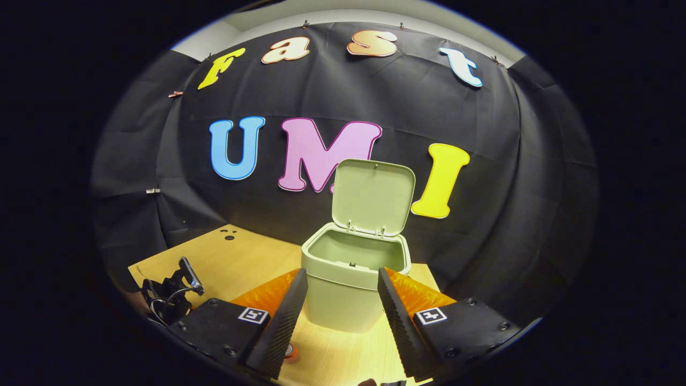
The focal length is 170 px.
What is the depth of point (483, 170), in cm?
48.3
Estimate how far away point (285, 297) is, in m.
0.094
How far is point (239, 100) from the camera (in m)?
0.523
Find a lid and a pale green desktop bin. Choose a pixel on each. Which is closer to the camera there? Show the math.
Lid: at (372, 183), depth: about 40.1 cm
Pale green desktop bin: at (358, 244), depth: about 46.2 cm
Compare the depths: 40.1 < 46.2
Closer: lid
